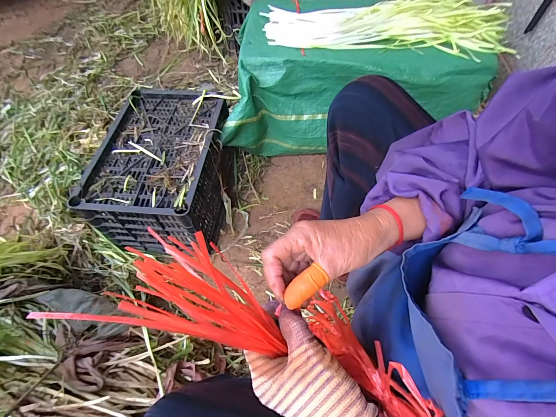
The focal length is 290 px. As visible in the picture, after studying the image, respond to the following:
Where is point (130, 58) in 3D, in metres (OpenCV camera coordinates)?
(-0.627, -0.639, 1.258)

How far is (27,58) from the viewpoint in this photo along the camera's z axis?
127.1 cm

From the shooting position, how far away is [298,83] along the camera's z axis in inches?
30.53

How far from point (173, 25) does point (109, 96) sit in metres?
0.371

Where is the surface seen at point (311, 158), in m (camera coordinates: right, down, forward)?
(0.112, -0.162, 0.964)

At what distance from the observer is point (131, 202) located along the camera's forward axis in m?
0.647

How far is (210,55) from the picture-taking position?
1.252 meters

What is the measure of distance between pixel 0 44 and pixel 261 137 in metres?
1.367

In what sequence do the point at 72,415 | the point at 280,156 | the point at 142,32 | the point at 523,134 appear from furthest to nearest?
the point at 142,32 → the point at 280,156 → the point at 72,415 → the point at 523,134

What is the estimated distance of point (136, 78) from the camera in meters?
1.185

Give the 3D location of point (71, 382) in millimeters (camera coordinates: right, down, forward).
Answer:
(-314, 265, 448)

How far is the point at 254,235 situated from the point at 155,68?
888mm

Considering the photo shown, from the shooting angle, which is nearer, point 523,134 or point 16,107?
point 523,134

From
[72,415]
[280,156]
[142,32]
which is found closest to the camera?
[72,415]

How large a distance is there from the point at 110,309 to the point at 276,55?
2.313 ft

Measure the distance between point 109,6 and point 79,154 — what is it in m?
1.009

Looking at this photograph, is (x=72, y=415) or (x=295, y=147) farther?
(x=295, y=147)

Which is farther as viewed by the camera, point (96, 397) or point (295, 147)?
point (295, 147)

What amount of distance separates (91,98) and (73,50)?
371 millimetres

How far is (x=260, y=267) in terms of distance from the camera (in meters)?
0.778

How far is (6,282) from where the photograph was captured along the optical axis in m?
0.588

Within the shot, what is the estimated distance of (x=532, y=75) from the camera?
30.4 cm

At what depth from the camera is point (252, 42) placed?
779 millimetres
